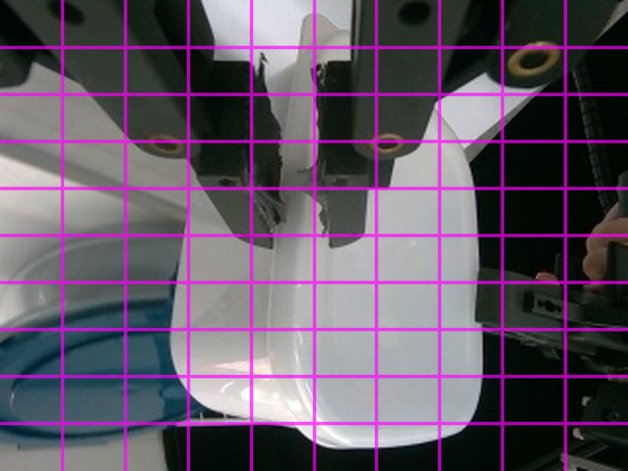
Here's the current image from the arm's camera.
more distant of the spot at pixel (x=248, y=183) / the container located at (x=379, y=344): the container located at (x=379, y=344)
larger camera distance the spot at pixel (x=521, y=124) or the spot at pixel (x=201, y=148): the spot at pixel (x=521, y=124)
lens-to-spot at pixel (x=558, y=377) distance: 90 cm
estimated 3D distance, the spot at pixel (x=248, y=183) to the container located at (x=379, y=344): 7 cm
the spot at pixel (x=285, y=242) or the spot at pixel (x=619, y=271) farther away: the spot at pixel (x=619, y=271)
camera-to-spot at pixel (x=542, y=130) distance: 104 cm
